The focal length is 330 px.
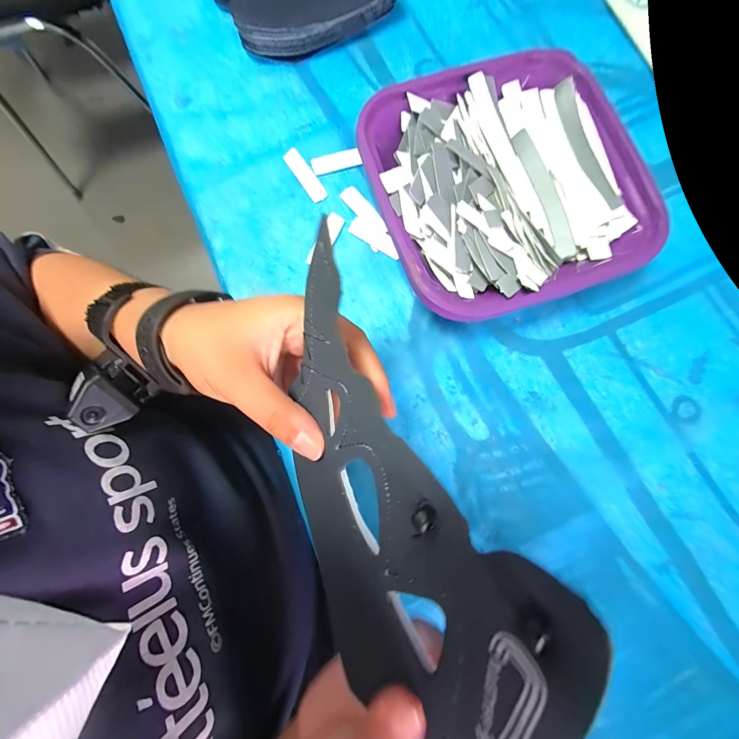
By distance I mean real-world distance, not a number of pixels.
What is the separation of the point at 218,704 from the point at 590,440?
11.40 inches

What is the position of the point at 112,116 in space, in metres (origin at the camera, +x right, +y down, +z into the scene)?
(-0.899, -0.886, 1.170)

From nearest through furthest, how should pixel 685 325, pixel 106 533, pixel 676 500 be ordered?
pixel 106 533, pixel 676 500, pixel 685 325

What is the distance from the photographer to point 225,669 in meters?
0.221

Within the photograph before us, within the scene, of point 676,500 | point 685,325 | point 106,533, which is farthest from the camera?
point 685,325

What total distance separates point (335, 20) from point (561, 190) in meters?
0.244

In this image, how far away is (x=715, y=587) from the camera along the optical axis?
21.7 centimetres

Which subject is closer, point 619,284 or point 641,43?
point 619,284

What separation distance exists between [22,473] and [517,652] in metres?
0.233

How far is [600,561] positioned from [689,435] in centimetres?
11.1

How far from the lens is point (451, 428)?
235mm

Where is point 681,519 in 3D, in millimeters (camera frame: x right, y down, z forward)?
(210, 101, 225)

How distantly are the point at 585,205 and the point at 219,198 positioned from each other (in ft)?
0.913

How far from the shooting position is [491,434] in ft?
0.766

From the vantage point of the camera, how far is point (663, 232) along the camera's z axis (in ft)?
0.722

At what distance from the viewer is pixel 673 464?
0.762ft

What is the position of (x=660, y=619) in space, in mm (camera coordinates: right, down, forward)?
(184, 159, 212)

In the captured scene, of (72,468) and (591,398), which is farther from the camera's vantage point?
(591,398)

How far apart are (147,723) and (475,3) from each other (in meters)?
0.600

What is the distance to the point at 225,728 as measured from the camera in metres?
0.200

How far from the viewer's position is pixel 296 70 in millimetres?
298

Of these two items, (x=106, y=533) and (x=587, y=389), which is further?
(x=587, y=389)

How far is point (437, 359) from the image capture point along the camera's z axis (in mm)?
242
